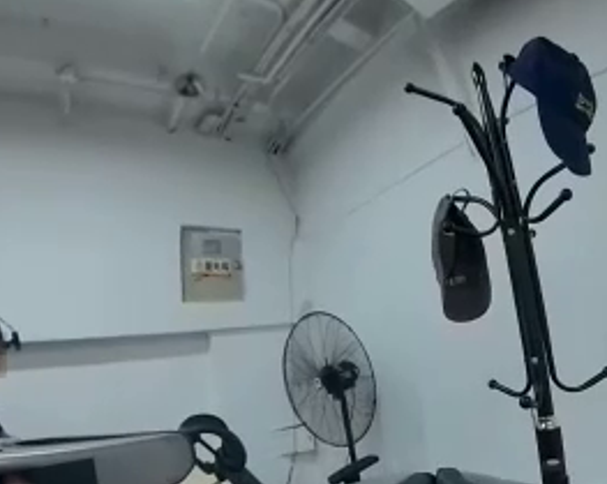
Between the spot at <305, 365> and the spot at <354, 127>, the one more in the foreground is the spot at <305, 365>.
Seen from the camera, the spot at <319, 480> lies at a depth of 2.49 m.
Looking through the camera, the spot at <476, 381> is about 1.48 m away.
